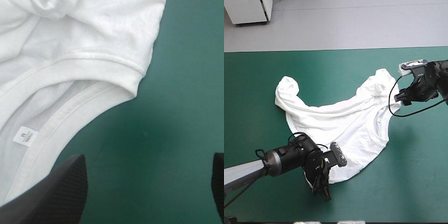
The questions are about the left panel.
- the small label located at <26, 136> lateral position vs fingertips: 0.109 metres left
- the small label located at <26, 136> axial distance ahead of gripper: 0.096 metres
